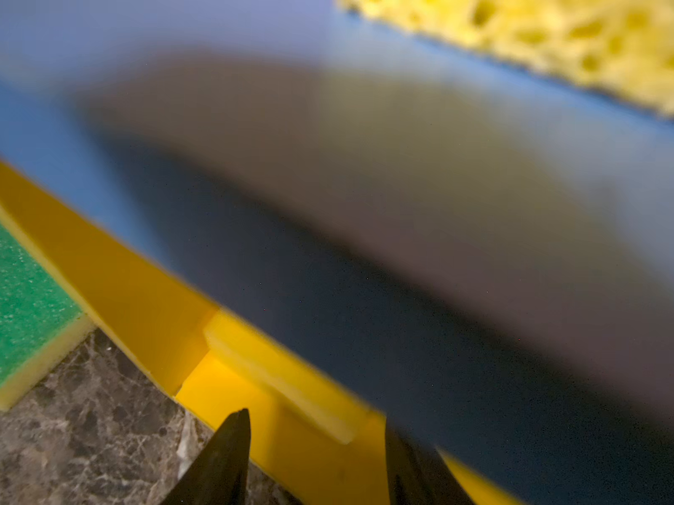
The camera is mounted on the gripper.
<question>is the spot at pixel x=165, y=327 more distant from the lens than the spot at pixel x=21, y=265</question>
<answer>nope</answer>
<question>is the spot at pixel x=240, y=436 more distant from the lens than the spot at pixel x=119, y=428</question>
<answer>nope</answer>
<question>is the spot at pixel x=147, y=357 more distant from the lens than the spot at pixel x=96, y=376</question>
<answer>nope</answer>
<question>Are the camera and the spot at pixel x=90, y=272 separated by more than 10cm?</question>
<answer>nope</answer>
